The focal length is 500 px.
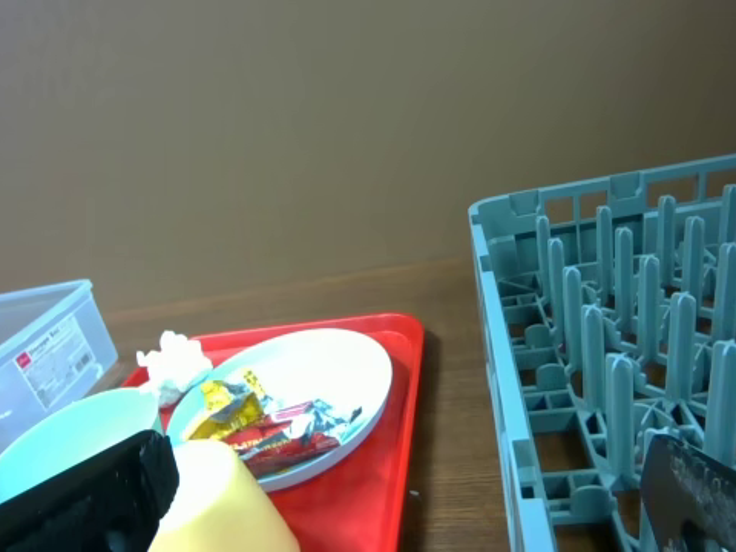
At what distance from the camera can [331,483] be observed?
0.337m

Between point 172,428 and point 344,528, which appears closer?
point 344,528

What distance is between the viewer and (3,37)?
0.582 metres

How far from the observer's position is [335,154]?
589 mm

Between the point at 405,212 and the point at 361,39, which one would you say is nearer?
the point at 361,39

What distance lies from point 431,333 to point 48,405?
0.362m

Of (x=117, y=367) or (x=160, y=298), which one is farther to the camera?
(x=160, y=298)

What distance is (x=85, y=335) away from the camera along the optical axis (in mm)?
531

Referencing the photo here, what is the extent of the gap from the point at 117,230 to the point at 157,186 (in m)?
0.092

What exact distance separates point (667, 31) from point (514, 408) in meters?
0.476

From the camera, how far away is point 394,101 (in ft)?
1.818

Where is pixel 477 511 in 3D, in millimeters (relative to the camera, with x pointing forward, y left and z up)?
(292, -65, -140)

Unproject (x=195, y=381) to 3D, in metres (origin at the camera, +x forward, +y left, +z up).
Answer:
(0.439, 0.147, -0.090)

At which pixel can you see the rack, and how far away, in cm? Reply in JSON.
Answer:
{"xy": [687, 339], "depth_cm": 28.1}

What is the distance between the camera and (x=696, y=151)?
0.531 meters

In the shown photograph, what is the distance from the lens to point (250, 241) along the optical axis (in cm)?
65.6

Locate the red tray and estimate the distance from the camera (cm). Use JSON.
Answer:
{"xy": [404, 416], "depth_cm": 37.4}

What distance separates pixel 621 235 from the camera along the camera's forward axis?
14.67 inches

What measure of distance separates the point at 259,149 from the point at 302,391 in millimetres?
308
